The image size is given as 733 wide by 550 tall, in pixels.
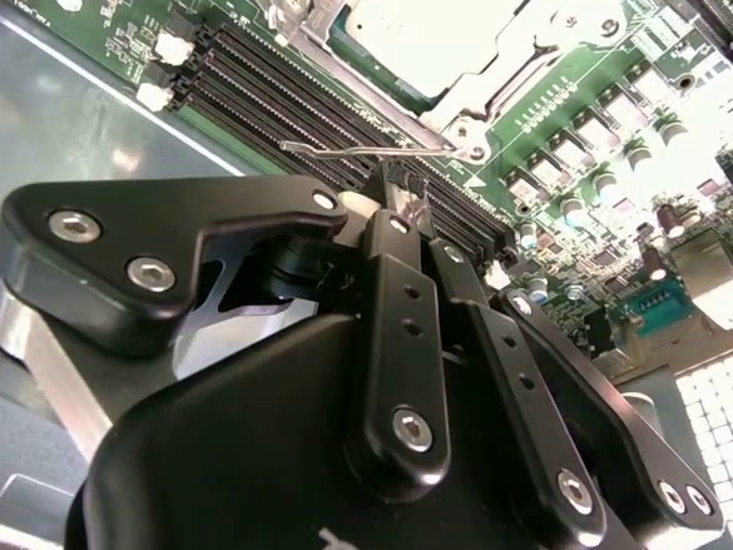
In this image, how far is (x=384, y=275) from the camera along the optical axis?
0.100 meters

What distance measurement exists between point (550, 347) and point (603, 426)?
0.021 m

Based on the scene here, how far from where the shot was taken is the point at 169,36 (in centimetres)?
15.9

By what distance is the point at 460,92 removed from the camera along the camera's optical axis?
0.168 m

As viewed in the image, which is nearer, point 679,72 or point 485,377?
point 485,377

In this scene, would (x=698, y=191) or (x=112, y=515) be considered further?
(x=698, y=191)

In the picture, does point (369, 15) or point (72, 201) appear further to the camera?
point (369, 15)

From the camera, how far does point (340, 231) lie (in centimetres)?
12.2

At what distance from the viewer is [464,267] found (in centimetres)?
13.2

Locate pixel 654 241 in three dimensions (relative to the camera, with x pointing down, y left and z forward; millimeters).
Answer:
(-14, -119, 206)

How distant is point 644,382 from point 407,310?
0.172m

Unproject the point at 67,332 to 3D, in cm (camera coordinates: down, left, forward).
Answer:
(0.8, 4.4, 7.1)

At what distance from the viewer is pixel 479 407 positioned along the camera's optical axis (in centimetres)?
9.2

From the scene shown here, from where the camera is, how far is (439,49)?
16.0 cm

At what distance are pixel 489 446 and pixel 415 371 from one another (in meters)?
0.019

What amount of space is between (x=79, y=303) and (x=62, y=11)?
161mm

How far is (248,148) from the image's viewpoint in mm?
203

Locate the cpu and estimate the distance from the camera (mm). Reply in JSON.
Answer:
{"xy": [440, 28], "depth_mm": 156}
